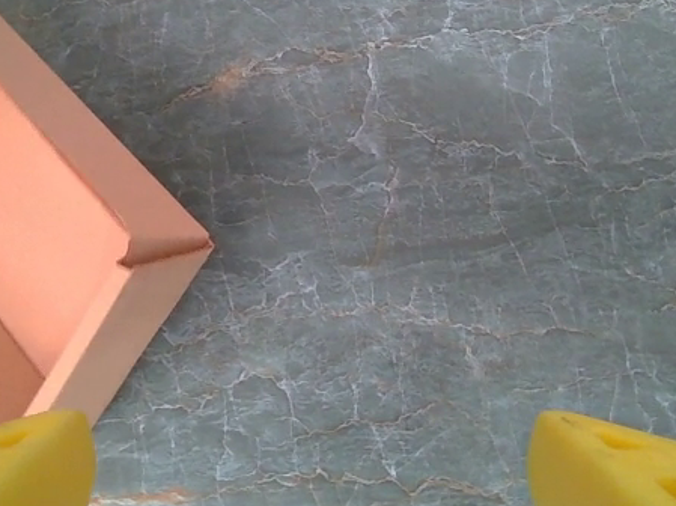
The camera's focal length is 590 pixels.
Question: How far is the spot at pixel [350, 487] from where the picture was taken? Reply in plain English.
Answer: Roughly 0.213 meters.

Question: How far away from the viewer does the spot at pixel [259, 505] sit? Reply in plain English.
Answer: I'd say 0.215 meters.

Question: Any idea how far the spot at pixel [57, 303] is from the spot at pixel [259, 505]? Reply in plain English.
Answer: Looks like 0.111 meters.

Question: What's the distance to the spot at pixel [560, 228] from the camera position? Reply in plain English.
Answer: It's about 0.222 meters away.

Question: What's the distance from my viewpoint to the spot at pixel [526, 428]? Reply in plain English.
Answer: That's 0.210 meters.

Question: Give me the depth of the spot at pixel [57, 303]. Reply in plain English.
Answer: 0.233 meters.

